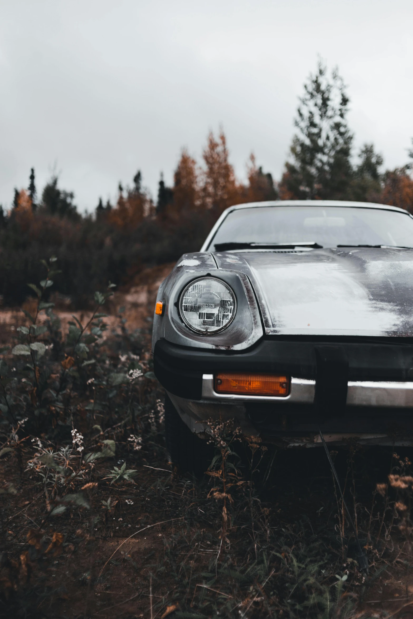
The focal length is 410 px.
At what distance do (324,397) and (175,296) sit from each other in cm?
62

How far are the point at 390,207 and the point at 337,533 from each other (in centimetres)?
206

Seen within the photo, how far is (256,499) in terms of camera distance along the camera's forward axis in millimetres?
1568

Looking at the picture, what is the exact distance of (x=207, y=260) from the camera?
1689mm

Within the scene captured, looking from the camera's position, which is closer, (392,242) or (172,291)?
(172,291)

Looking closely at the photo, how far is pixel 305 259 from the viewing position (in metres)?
1.76

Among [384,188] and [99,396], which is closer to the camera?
[99,396]

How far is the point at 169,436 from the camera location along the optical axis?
6.04 feet

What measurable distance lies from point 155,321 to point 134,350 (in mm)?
2367

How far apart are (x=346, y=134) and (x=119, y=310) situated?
23109 millimetres

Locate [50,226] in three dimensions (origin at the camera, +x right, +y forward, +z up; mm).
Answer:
(-4409, 11508, 2358)

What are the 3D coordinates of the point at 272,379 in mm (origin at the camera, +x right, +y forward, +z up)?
(216, 1322, -229)

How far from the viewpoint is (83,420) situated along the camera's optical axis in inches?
86.1

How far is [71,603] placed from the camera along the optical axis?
1159mm

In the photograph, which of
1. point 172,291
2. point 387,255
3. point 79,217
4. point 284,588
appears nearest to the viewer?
point 284,588

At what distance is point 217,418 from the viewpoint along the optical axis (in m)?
1.42

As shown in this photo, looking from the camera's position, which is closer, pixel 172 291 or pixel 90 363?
pixel 172 291

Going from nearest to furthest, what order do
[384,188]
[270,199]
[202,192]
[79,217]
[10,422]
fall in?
1. [10,422]
2. [384,188]
3. [79,217]
4. [202,192]
5. [270,199]

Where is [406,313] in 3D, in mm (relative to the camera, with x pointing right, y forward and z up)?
(687, 1394, -13)

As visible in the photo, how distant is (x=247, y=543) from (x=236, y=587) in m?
0.23

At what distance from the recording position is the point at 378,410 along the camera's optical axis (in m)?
1.32

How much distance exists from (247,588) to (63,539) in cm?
58

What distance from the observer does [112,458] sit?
2.04 m
